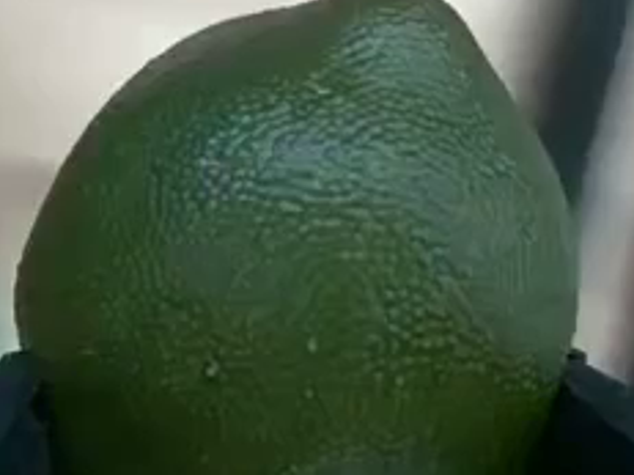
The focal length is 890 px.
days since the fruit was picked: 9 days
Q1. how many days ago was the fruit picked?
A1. the fruit was picked 9 days ago.

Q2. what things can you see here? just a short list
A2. a green bumpy fruit, dark gripper fingers

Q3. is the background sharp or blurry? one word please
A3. blurry

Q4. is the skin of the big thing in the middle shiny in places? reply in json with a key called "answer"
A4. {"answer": "yes"}

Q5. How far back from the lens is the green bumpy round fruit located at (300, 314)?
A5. About 8.3 centimeters

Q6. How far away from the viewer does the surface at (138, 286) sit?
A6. About 8.4 centimeters

